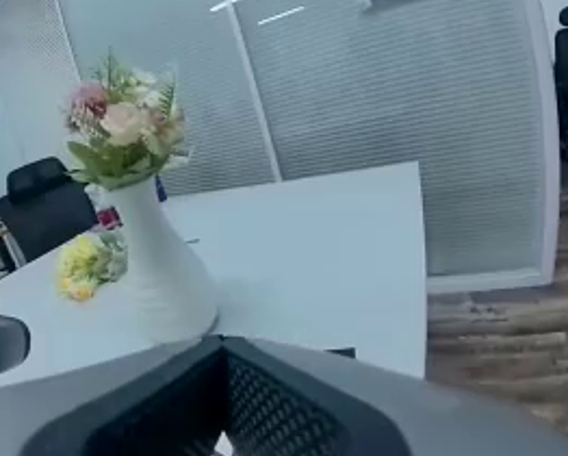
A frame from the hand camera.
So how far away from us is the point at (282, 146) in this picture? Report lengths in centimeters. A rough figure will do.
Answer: 144 cm
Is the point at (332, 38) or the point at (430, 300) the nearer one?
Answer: The point at (332, 38)
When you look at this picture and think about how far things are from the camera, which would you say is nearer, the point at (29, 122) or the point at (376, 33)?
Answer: The point at (376, 33)
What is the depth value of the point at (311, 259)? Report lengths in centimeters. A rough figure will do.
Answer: 52 cm
